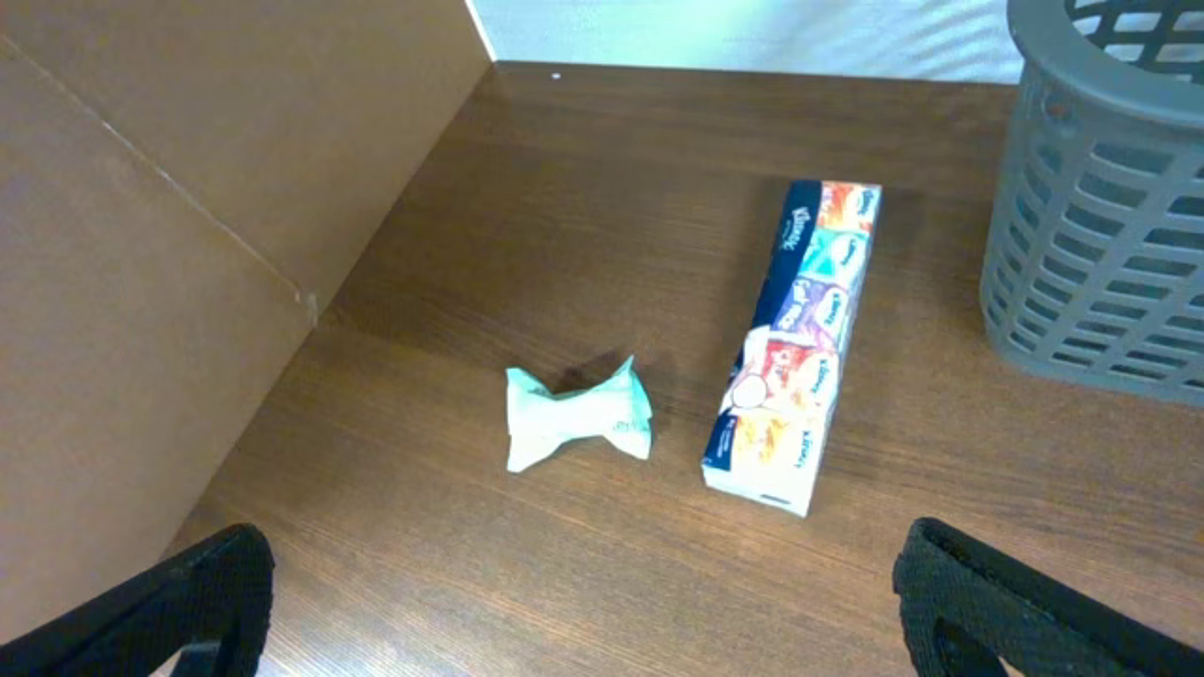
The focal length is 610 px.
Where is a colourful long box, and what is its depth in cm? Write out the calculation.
Pixel: (783, 386)
Edge pixels: (753, 327), (845, 353)
Apparent size = sqrt((845 - 753)^2 + (353 - 327)^2) = 96 px
True size ≈ 6.7 cm
Distance from the camera = focal length * true size / apparent size = 610 * 6.7 / 96 = 42.6 cm
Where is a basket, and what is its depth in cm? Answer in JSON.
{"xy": [1093, 266], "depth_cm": 30.3}
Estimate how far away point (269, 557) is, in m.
0.094
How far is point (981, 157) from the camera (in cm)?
54.3
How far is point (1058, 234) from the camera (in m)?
0.305
